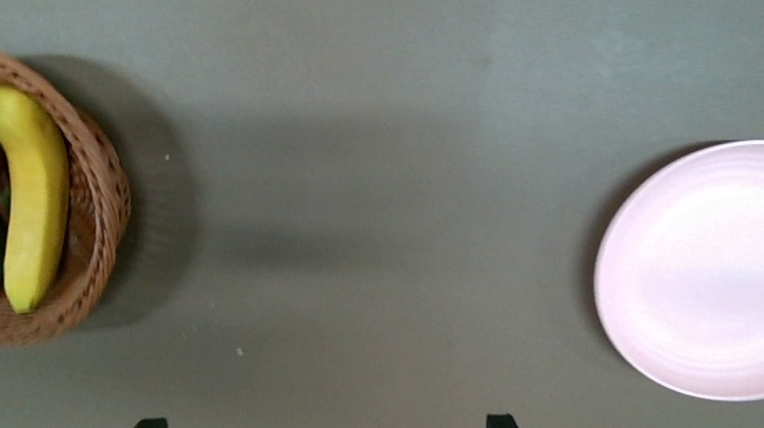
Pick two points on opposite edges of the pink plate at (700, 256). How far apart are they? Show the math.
Physical size ≈ 18.9 cm
Edge pixels: (699, 151), (699, 396)
Size in the image = 396 - 151 = 245 px
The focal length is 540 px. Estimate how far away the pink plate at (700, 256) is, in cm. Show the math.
Depth = focal length × physical size / size in the image = 540 × 18.9 / 245 = 41.7 cm
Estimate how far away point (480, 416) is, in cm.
46.4
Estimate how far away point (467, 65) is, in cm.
40.1
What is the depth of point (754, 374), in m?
0.405
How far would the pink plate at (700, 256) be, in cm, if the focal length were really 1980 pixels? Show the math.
Depth = focal length × physical size / size in the image = 1980 × 18.9 / 245 = 152.7 cm
